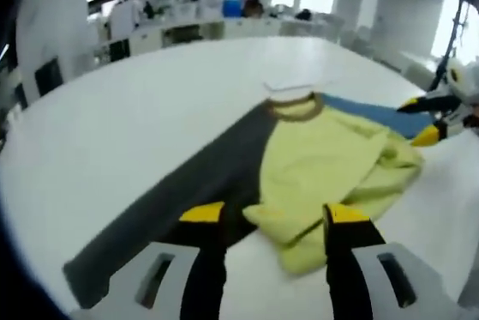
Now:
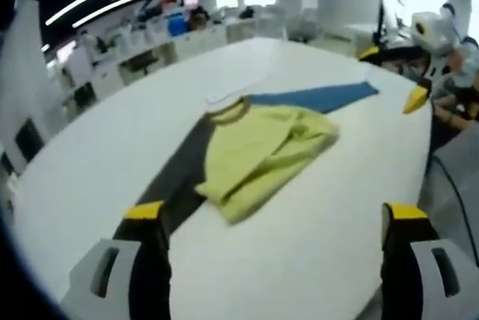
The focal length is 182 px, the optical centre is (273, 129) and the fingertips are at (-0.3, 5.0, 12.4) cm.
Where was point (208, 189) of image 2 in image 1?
[267, 218]
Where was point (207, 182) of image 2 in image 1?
[265, 204]
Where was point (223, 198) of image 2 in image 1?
[297, 236]
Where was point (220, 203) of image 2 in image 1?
[287, 242]
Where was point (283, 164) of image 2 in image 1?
[370, 196]
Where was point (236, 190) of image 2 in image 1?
[315, 226]
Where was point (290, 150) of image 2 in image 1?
[379, 179]
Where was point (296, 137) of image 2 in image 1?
[383, 163]
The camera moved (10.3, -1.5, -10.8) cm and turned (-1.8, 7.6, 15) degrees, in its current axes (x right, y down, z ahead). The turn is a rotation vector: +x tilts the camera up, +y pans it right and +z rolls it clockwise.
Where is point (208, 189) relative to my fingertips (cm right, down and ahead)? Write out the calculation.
Same point in image 1: (267, 218)
Lens distortion: too large to triangulate
Estimated depth: about 27.2 cm
Right of the camera: about -10.7 cm
Down from the camera: about 9.8 cm
From the fingertips = (right, down, depth) - fingertips = (-10.7, 9.8, 27.2) - (-0.3, 5.0, 12.4) = (-10.4, 4.8, 14.8) cm
Between the fingers? no
